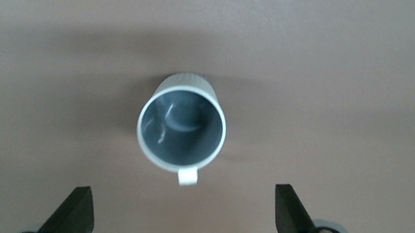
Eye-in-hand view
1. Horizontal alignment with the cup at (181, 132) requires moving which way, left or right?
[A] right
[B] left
[B] left
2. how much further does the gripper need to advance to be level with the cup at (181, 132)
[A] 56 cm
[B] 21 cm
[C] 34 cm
[B] 21 cm
